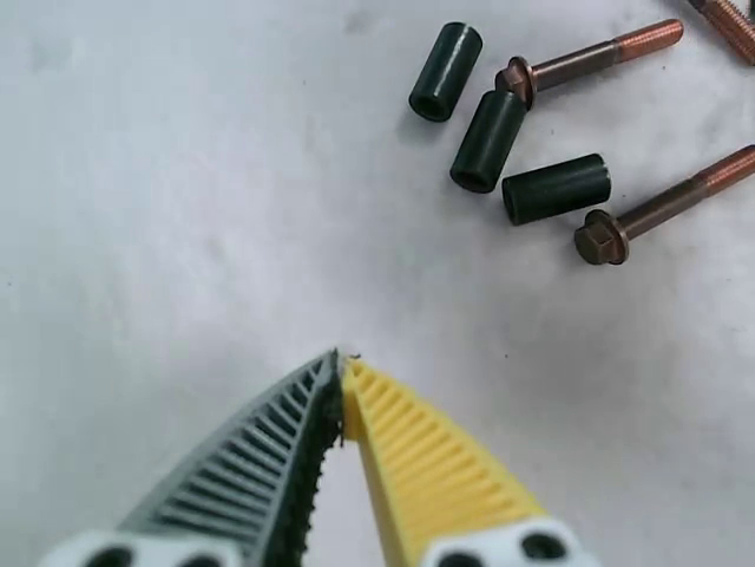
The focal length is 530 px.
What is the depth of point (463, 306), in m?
0.180
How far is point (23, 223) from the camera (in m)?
0.204
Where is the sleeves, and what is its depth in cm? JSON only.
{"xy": [486, 141], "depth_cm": 17.9}
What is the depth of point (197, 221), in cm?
19.7
